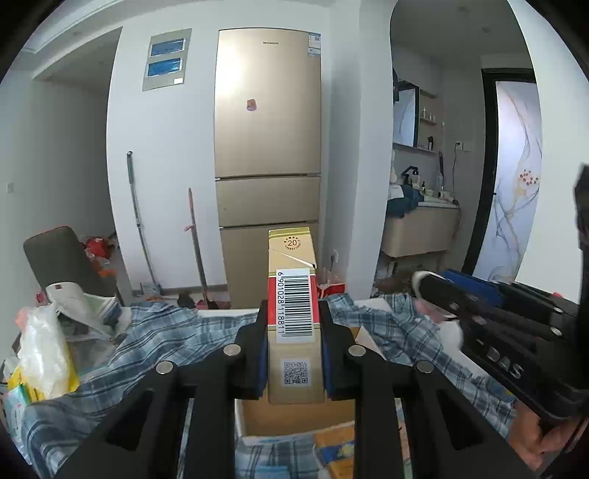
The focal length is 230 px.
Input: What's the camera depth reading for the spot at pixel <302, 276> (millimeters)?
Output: 106 mm
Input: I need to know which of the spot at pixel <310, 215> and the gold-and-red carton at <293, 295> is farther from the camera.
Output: The spot at pixel <310, 215>
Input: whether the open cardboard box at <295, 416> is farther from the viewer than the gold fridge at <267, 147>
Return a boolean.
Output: False
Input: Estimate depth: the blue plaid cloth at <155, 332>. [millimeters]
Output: 367 mm
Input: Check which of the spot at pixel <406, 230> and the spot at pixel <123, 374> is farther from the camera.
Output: The spot at pixel <406, 230>
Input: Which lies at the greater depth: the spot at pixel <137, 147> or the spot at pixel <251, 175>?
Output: The spot at pixel <137, 147>
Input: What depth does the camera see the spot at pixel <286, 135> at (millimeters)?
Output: 982 mm
